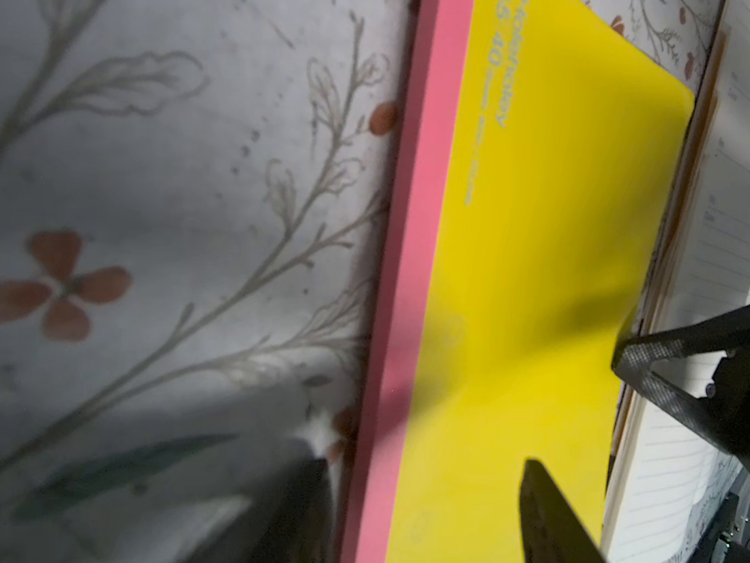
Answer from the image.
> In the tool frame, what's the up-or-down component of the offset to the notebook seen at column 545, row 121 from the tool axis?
55 millimeters up
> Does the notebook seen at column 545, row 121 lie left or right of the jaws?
right
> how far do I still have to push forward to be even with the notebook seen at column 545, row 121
about 61 millimeters
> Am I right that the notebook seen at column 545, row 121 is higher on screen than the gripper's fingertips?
yes
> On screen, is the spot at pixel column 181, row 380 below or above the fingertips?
above
